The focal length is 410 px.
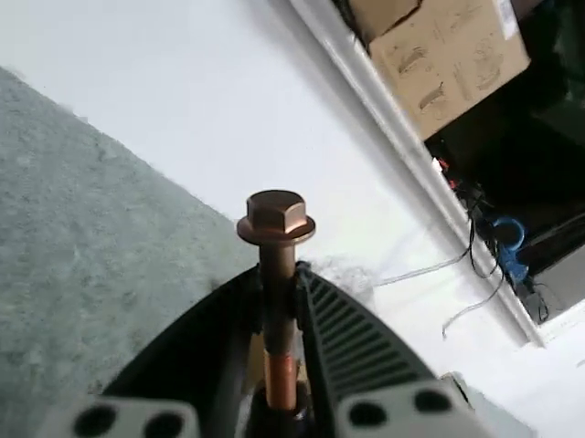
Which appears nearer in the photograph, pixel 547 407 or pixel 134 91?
pixel 134 91

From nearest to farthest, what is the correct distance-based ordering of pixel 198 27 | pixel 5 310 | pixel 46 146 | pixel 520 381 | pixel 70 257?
pixel 5 310 < pixel 70 257 < pixel 46 146 < pixel 198 27 < pixel 520 381

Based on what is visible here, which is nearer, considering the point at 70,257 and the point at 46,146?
the point at 70,257

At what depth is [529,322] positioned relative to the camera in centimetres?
105.2

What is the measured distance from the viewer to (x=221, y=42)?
0.444 meters

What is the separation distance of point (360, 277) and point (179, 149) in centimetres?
45.9

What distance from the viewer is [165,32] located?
419mm

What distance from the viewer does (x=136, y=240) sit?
1.230 ft

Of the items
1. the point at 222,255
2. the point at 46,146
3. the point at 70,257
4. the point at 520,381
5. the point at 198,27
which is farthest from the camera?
the point at 520,381

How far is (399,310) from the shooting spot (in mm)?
925

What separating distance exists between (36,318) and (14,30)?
0.287 metres

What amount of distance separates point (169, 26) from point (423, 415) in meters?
0.438

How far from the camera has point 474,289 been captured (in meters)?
0.973

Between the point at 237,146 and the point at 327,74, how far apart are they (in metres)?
0.145

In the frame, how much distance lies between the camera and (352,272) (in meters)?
0.796

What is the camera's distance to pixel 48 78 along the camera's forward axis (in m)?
0.410

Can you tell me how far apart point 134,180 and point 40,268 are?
0.627ft

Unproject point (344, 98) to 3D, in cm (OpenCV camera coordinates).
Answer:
(6.8, -15.9, 54.4)

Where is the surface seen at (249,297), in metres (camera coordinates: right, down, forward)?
(-0.013, 0.023, 0.120)

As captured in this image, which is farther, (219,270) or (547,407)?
(547,407)

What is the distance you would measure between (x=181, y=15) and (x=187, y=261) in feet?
0.811

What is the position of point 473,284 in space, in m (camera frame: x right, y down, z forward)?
(0.418, 0.151, 0.953)

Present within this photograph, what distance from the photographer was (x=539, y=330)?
3.499 feet
